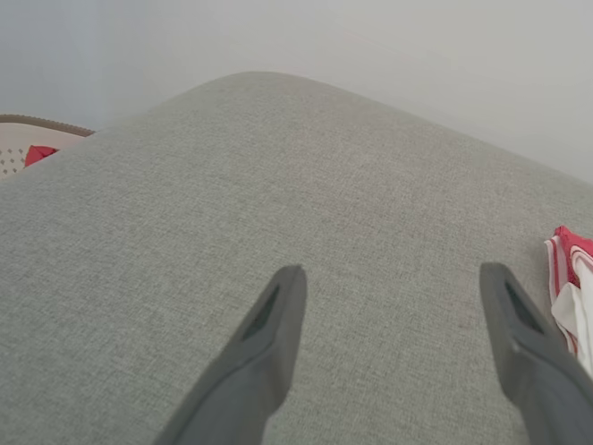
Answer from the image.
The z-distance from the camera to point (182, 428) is 7 cm.
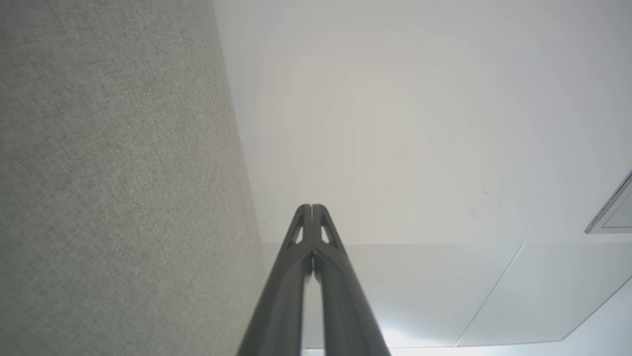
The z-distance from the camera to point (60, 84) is 11 cm.
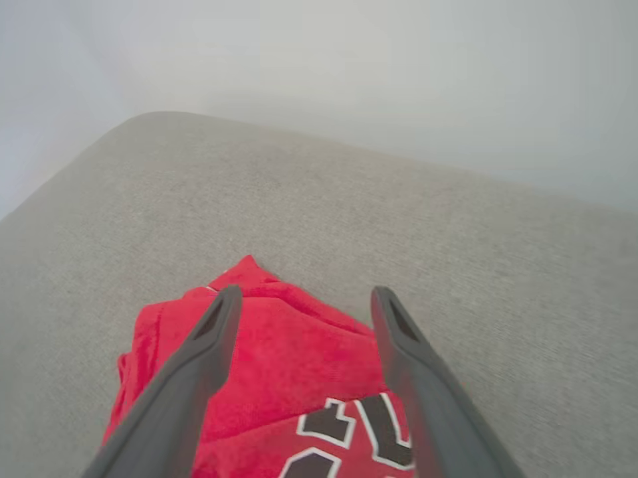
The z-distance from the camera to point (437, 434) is 6 cm.
